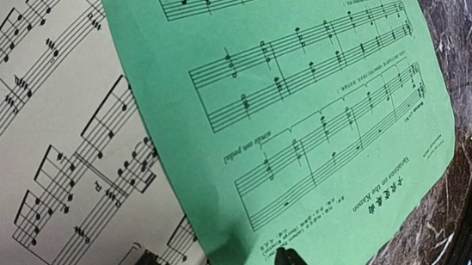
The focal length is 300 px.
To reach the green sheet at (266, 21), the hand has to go right.
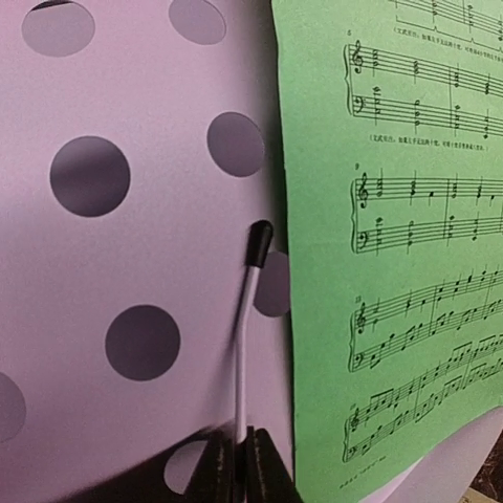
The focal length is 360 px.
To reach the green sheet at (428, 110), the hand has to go right.
